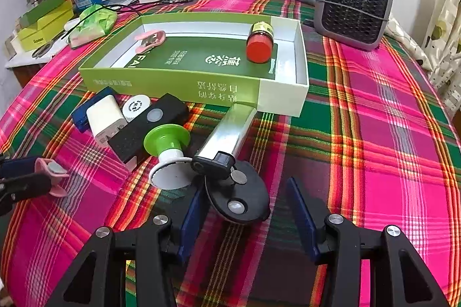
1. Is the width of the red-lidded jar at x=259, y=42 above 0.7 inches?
Yes
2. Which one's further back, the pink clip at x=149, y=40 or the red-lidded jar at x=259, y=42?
The pink clip
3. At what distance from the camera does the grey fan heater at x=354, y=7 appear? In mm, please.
222 millimeters
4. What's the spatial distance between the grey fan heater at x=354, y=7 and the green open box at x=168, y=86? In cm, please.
26.9 centimeters
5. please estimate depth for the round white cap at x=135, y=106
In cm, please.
14.9 centimeters
